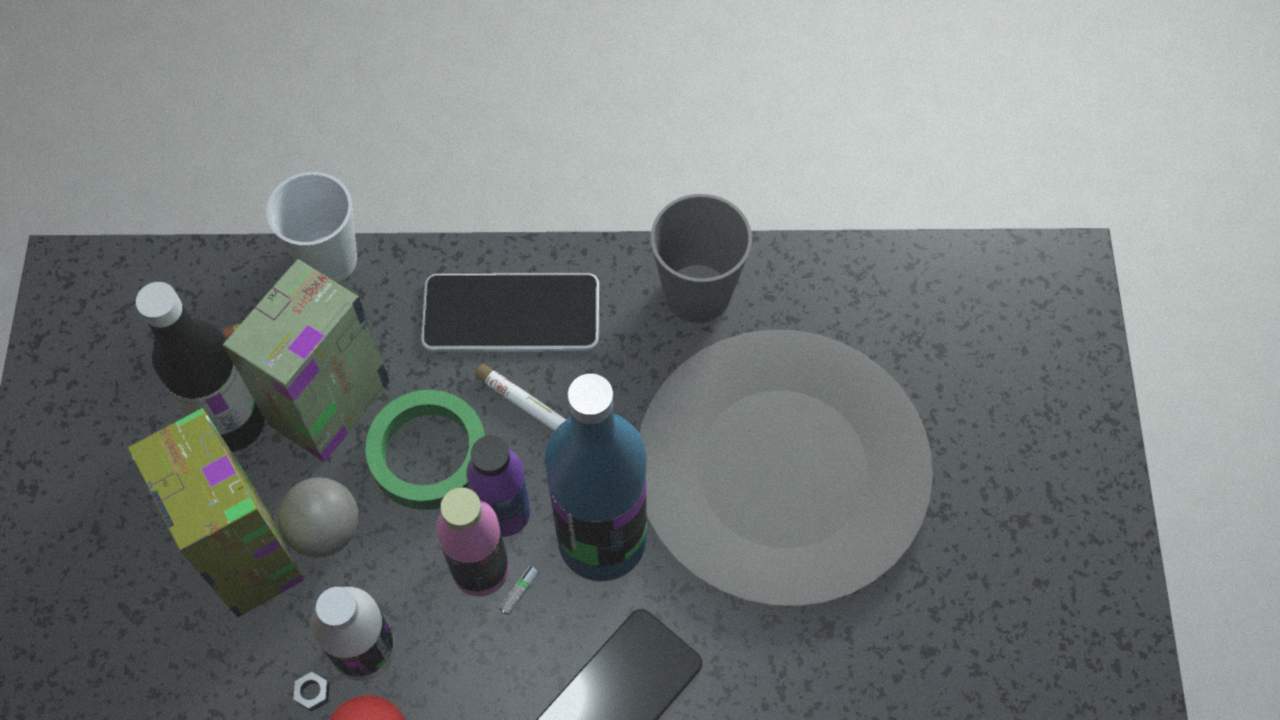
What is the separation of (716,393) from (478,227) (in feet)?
2.919

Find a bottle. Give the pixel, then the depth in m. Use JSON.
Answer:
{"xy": [198, 367], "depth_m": 1.208}

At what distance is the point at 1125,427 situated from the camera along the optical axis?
4.427ft

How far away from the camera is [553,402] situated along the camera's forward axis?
1.362 meters

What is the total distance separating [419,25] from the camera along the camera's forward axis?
2.319 m

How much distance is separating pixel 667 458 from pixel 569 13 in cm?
118.3

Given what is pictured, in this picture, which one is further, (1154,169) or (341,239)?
(1154,169)

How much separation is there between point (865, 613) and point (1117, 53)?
1.327 meters

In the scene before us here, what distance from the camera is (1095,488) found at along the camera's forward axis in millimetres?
1324

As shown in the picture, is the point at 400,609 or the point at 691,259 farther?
the point at 691,259

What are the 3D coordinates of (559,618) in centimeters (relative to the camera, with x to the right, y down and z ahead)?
(-6.7, 21.6, 127.6)

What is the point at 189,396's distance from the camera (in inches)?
48.60

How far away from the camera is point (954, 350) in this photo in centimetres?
138.3

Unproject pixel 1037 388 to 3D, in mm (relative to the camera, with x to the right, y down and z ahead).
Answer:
(356, 26, 1366)

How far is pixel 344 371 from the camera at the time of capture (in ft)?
4.178

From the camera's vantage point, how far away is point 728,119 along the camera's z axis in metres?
2.243

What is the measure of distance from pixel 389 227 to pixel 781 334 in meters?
0.944
